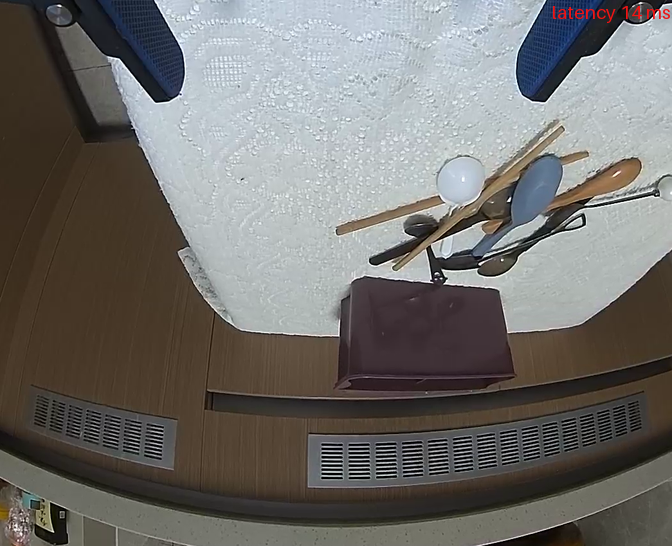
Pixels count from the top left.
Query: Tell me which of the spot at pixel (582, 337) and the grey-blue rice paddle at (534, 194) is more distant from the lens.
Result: The spot at pixel (582, 337).
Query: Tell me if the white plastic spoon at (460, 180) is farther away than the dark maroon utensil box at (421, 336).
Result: No.
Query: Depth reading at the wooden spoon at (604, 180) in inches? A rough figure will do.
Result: 10 inches.
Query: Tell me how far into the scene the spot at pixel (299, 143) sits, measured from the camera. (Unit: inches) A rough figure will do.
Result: 9 inches.
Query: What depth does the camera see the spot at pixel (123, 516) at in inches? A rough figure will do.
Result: 17 inches.
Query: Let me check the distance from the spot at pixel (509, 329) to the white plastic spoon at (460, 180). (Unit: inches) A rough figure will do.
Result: 16 inches.
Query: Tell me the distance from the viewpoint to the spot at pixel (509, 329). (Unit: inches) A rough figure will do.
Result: 23 inches.
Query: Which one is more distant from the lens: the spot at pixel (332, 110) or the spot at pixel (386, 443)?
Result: The spot at pixel (386, 443).
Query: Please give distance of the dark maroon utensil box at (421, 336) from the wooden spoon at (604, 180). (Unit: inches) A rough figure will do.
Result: 9 inches.
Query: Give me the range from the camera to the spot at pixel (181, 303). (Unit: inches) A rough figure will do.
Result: 24 inches.
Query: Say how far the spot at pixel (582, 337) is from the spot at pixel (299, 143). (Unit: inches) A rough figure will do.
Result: 24 inches.
